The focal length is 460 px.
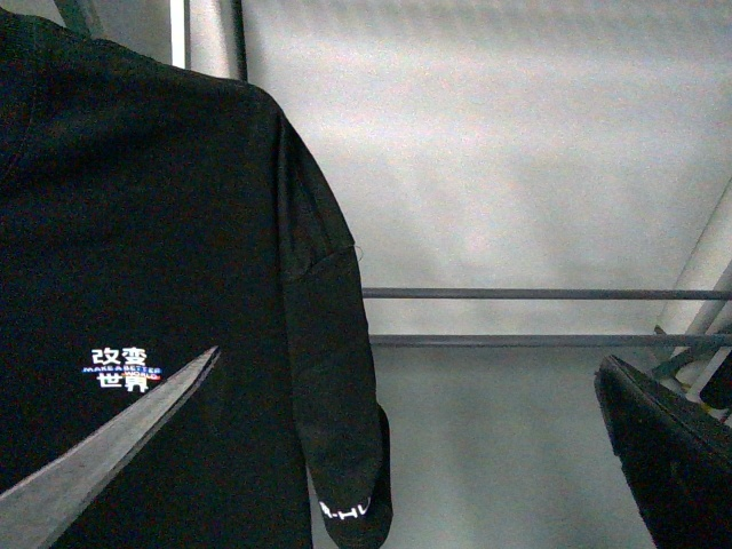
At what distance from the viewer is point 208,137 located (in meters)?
0.29

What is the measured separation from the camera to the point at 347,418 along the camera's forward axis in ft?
1.26

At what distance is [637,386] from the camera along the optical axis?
0.09 metres

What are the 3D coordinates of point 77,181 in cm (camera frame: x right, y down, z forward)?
(-17.1, -5.9, 26.8)

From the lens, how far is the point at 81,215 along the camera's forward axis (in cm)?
27.8

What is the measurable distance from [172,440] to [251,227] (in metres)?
0.24

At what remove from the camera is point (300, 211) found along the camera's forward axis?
0.31m

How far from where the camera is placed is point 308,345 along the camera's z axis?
0.35 m

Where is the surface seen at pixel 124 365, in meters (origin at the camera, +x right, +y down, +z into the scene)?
(-0.184, 0.064, 0.345)

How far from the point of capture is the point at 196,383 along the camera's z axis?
3.27 inches

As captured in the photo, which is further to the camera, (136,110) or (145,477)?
(136,110)

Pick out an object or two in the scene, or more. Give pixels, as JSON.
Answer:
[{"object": "black T-shirt", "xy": [138, 230]}]

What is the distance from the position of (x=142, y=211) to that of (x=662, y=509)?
0.974 feet

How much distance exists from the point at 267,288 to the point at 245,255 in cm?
3.0

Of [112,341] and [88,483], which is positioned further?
[112,341]

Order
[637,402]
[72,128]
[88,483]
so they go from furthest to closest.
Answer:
[72,128] > [637,402] > [88,483]

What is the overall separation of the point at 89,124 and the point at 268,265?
0.13 m

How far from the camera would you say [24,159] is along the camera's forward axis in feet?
0.82
